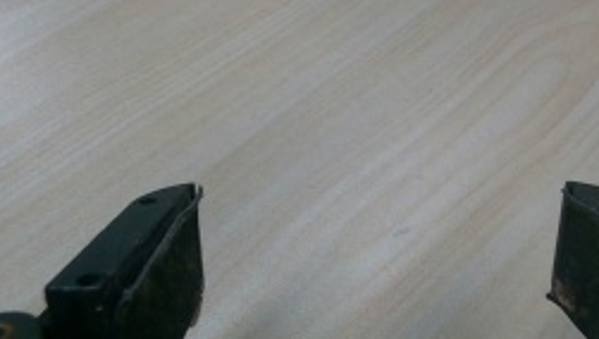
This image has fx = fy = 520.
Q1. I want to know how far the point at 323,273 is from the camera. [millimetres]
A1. 129 millimetres

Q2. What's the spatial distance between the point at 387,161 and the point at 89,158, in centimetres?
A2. 8.5 centimetres

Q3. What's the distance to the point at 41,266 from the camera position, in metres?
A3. 0.135 metres

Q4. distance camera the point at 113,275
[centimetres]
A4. 6.9 centimetres

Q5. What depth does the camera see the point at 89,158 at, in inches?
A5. 6.0 inches

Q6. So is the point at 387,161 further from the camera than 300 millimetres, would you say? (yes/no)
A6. no

